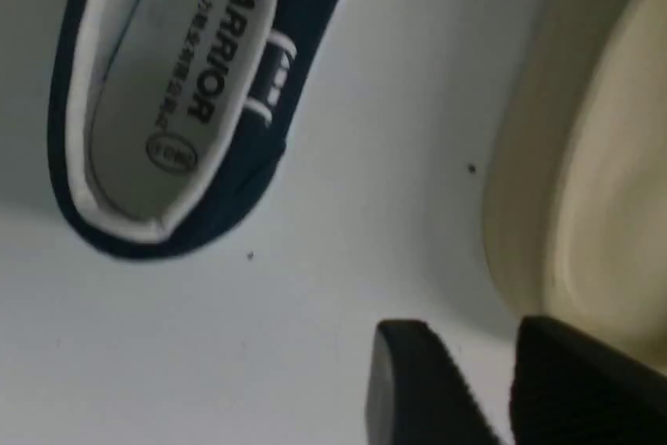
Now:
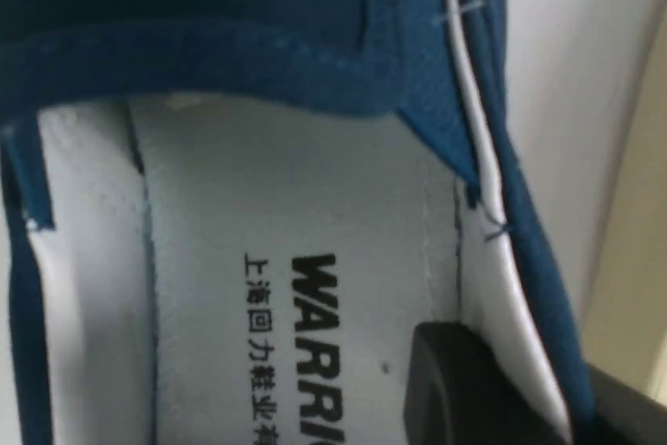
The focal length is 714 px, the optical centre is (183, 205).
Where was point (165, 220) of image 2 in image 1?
out of view
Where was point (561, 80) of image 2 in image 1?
out of view
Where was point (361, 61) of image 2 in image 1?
out of view
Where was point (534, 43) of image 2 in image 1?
out of view
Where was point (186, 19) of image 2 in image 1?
out of view
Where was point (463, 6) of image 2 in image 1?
out of view
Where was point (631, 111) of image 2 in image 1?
out of view
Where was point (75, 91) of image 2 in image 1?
out of view
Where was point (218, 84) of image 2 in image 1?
out of view
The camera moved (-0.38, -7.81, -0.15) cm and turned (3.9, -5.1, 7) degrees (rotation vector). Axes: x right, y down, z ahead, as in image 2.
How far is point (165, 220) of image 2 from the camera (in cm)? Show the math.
Same point in image 1: out of view, so can't triangulate
Depth ≈ 15.3 cm
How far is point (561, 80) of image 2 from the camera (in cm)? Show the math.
Same point in image 1: out of view, so can't triangulate
Depth ≈ 23.1 cm
